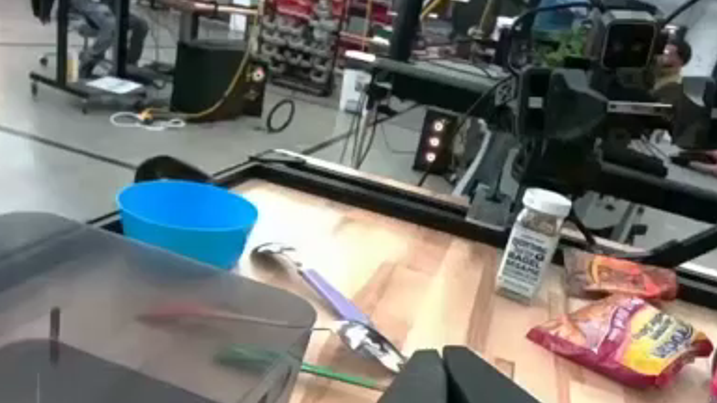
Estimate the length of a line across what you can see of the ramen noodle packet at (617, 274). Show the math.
True span: about 11.9 cm
Edge pixels: (567, 272), (677, 277)
Span in pixels = sqrt((677 - 567)^2 + (277 - 272)^2) = 110 px
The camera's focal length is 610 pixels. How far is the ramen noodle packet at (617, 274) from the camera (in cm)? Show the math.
Distance from the camera = focal length * true span / span in pixels = 610 * 11.9 / 110 = 66.0 cm
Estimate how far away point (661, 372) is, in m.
0.474
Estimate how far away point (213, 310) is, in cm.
34.0
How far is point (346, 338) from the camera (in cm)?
43.5
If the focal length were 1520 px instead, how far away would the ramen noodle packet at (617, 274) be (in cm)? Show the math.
Distance from the camera = focal length * true span / span in pixels = 1520 * 11.9 / 110 = 164.4 cm
